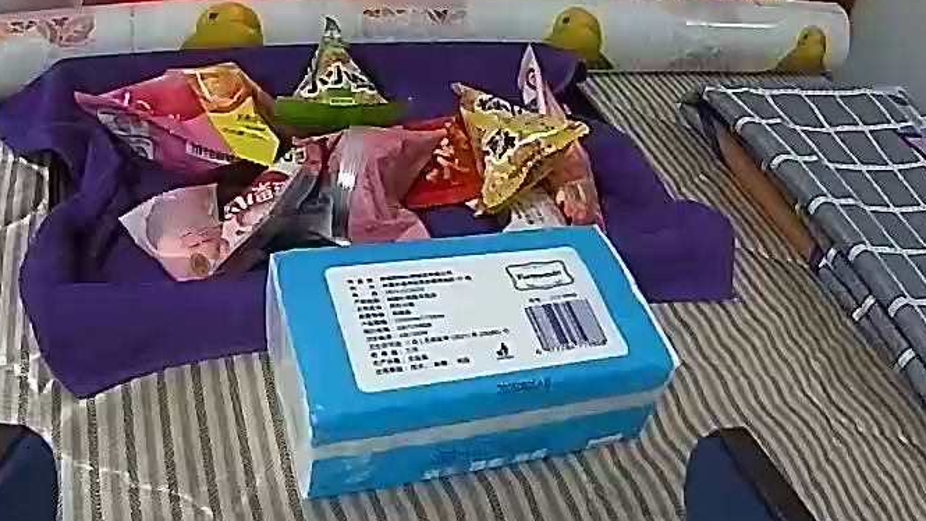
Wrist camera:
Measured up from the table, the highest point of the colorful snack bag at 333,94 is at 7 centimetres.
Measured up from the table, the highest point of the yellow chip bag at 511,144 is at 8 centimetres.
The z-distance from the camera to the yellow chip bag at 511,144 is 43 centimetres.
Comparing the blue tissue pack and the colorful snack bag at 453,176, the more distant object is the colorful snack bag.
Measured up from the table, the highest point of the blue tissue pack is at 6 centimetres.
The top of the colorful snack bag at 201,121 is 7 centimetres above the table.
